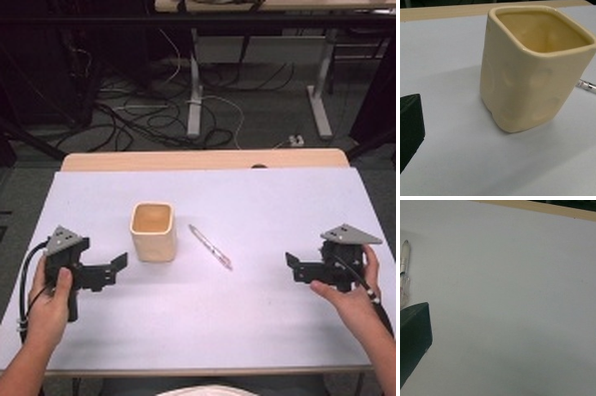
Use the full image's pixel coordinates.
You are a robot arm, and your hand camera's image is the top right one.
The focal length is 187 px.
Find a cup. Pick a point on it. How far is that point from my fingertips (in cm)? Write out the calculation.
Where the fingertips would meet: pixel (518, 102), depth ~ 11.2 cm
Cup: pixel (534, 69), depth ~ 14.1 cm
Ahead = object depth - fingertip depth = 14.1 - 11.2 = 2.9 cm
Right of the fingertips ~ 1.5 cm
Down from the fingertips ~ -2.4 cm
Distance = sqrt(ahead**2 + right**2 + down**2) = sqrt(2.9**2 + 1.5**2 + (-2.4)**2) = 4.1 cm
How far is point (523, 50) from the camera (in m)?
0.135
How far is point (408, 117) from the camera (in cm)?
7.5
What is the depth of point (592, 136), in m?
0.232
